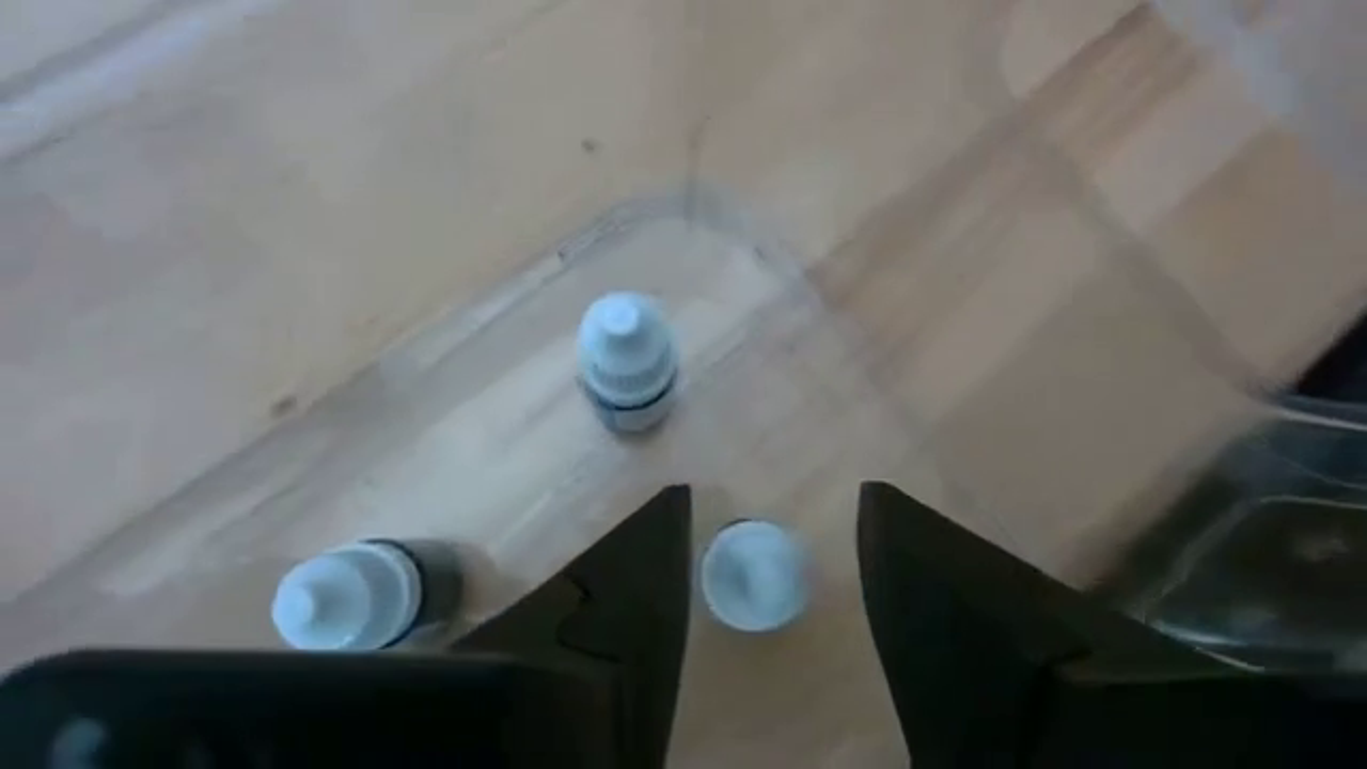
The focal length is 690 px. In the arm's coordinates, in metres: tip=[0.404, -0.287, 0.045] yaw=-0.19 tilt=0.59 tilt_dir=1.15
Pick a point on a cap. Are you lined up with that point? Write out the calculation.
Cap: pixel (752, 569)
Where the gripper would land: (706, 522)
Gap right in the picture: about 0.000 m
Gap up in the picture: about -0.008 m
Picture right, in the arm's axes = (cos(yaw), sin(yaw)) = (cos(-0.19), sin(-0.19)) = (0.982, -0.189)
Picture up, in the arm's axes = (-sin(yaw), cos(yaw)) = (0.189, 0.982)
Move = gap right * picture right + gap up * picture up = 0.000 * (0.982, -0.189) + (-0.008) * (0.189, 0.982) = (-0.002, -0.008) m
New position = tip + move = (0.404, -0.287) + (-0.002, -0.008) = (0.402, -0.295) m
Distance to move = sqrt((-0.002)^2 + (-0.008)^2) = 0.008 m
Lined up (within 0.02 m)? 0.008 < 0.02, so yes
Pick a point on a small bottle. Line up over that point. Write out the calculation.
Small bottle: pixel (368, 597)
Where the gripper would land: (706, 522)
Gap right in the picture: about -0.061 m
Gap up in the picture: about -0.013 m
Picture right, in the arm's axes = (cos(yaw), sin(yaw)) = (cos(-0.19), sin(-0.19)) = (0.982, -0.189)
Picture up, in the arm's axes = (-sin(yaw), cos(yaw)) = (0.189, 0.982)
Move = gap right * picture right + gap up * picture up = -0.061 * (0.982, -0.189) + (-0.013) * (0.189, 0.982) = (-0.062, -0.001) m
New position = tip + move = (0.404, -0.287) + (-0.062, -0.001) = (0.342, -0.288) m
Distance to move = sqrt((-0.062)^2 + (-0.001)^2) = 0.062 m
Lined up to begin with (within 0.02 m)? 0.062 >= 0.02, so no
